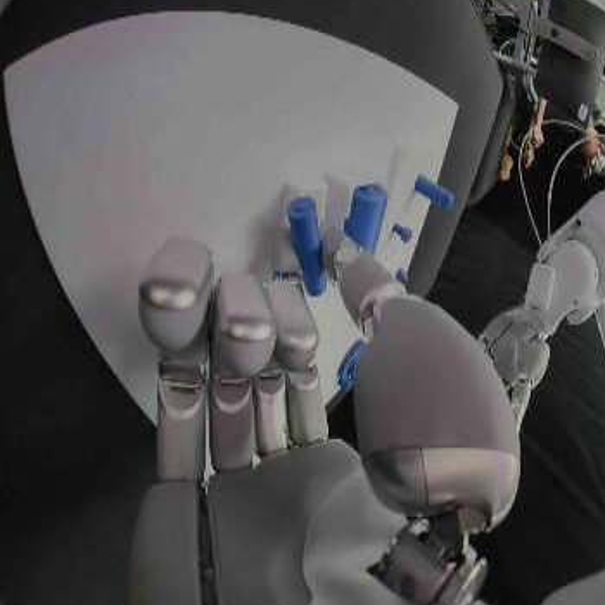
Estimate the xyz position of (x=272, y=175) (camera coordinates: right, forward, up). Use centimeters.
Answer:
(-1.7, 12.0, 5.5)

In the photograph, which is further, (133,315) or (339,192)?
(339,192)

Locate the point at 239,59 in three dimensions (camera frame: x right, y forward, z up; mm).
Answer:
(-30, 79, 84)

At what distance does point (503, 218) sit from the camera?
1988 mm

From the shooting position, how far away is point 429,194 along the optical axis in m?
0.212

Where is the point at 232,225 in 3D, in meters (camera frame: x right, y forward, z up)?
(-0.037, 0.118, 0.032)

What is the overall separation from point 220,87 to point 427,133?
9.04 inches

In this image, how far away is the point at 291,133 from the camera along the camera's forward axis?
114 mm

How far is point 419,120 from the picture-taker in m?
0.186

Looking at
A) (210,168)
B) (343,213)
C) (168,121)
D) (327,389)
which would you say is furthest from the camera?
(327,389)

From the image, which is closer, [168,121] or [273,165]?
[168,121]

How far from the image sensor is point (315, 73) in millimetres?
104

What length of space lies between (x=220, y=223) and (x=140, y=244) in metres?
0.040

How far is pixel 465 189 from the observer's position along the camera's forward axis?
0.489m

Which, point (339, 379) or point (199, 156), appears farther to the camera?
point (339, 379)

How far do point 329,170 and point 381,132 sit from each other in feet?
0.197

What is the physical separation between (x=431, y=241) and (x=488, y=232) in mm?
2053

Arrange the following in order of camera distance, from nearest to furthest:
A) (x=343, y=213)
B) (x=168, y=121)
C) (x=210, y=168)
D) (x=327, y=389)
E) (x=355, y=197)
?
(x=168, y=121) → (x=210, y=168) → (x=355, y=197) → (x=343, y=213) → (x=327, y=389)

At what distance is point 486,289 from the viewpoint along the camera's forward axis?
4.109 ft

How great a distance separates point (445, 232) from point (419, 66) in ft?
1.436

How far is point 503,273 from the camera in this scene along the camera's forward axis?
138.2 centimetres

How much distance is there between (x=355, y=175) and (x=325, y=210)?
1.33 inches

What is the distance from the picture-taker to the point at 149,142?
0.238 feet
